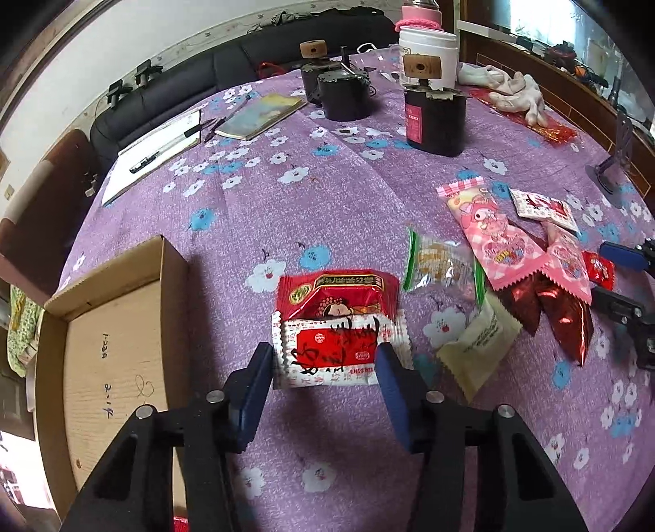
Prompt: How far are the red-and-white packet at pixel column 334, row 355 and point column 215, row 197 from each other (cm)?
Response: 17.6

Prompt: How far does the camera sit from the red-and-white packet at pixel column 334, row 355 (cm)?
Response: 12.1

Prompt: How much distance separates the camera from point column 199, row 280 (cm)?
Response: 16.3

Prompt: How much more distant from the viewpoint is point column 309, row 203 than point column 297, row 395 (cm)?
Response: 5.8

